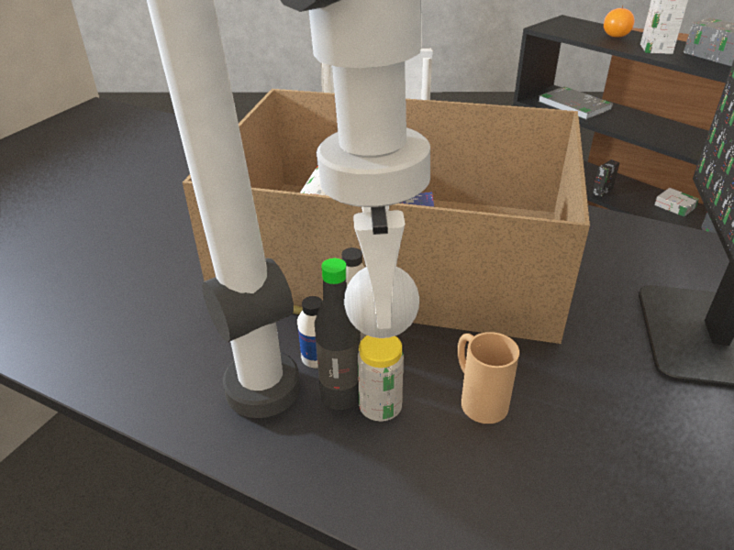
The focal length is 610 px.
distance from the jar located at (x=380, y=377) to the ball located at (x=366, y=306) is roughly 36.3 cm
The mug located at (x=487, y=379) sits 79.1 cm from the camera.
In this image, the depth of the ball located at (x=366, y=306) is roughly 44.2 cm.
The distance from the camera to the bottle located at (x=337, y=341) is 78.4 cm.
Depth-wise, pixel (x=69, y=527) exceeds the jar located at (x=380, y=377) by 90.7 cm.
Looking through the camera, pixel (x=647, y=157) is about 207.1 cm away.
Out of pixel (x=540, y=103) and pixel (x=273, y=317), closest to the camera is pixel (x=273, y=317).
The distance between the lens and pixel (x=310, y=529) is 73.2 cm.
